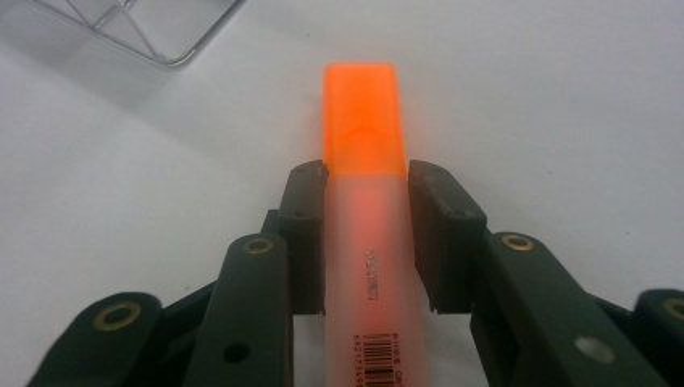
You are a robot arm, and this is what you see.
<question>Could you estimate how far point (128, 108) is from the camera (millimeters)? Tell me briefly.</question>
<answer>Depth: 127 mm.</answer>
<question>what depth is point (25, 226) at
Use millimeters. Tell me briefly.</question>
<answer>Close to 111 mm.</answer>
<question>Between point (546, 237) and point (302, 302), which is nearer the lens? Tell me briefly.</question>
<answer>Going with point (302, 302).</answer>
